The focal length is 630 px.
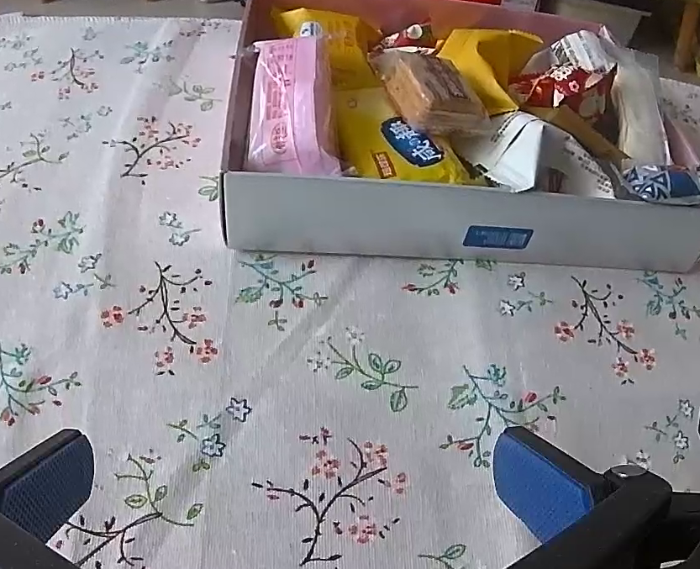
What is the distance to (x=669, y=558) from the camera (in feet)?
0.275

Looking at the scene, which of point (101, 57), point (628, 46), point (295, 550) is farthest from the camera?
point (628, 46)

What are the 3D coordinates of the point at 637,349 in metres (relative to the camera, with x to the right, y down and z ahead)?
(0.137, 0.030, 0.275)

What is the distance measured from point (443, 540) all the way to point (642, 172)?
0.191 metres

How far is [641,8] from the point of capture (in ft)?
3.480

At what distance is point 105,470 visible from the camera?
0.699 feet

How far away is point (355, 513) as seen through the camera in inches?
8.48

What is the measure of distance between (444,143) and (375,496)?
16.3 centimetres

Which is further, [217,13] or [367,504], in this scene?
[217,13]

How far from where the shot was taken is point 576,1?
106.3 centimetres

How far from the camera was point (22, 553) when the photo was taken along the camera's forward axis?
67 millimetres

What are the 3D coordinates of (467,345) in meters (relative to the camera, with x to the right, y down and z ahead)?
(0.051, 0.026, 0.267)

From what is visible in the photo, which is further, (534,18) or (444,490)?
(534,18)

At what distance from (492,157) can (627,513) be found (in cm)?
23.1

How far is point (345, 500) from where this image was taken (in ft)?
0.717

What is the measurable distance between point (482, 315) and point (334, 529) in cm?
11.7

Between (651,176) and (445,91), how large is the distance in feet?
0.347

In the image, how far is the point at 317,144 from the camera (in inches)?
10.16

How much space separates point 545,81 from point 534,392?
0.556 ft

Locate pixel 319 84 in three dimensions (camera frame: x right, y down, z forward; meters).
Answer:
(-0.013, -0.090, 0.273)

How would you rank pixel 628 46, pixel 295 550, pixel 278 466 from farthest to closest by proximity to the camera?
1. pixel 628 46
2. pixel 278 466
3. pixel 295 550

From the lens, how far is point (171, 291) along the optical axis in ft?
0.886

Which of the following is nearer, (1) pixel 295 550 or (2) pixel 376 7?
(1) pixel 295 550
